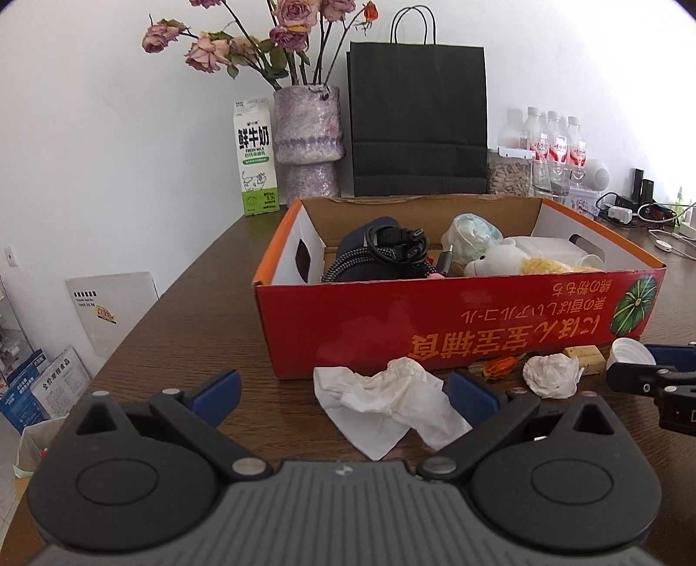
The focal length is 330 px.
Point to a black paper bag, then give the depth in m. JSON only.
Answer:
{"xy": [418, 118], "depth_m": 0.520}

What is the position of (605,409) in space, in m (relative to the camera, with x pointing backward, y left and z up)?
(-0.068, -0.076, -0.035)

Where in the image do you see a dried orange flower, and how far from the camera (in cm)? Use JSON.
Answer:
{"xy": [500, 365], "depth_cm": 19.1}

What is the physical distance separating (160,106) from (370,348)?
770 millimetres

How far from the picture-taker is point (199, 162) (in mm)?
663

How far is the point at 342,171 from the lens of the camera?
2.078 feet

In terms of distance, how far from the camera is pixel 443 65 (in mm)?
471

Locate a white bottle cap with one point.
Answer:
(630, 351)

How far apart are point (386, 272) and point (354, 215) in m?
0.171

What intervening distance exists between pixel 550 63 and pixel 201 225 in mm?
947

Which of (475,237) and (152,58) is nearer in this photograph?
(475,237)

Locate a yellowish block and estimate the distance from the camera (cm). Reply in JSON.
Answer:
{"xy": [584, 357], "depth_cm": 18.4}

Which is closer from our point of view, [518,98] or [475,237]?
[475,237]

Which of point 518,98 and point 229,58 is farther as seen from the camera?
point 518,98

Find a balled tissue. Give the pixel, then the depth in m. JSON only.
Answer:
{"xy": [550, 375], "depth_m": 0.169}

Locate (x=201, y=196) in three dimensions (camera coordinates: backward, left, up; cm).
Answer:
(-70.2, 34.4, 22.7)

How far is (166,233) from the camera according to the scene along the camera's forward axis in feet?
2.448

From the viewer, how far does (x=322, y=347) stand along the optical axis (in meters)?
0.191

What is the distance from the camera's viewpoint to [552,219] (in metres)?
0.350

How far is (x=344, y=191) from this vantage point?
66.3cm

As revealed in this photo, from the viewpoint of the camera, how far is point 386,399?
0.529 ft

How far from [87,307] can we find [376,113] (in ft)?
3.533

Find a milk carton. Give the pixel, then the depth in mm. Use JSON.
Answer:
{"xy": [257, 156], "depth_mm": 572}
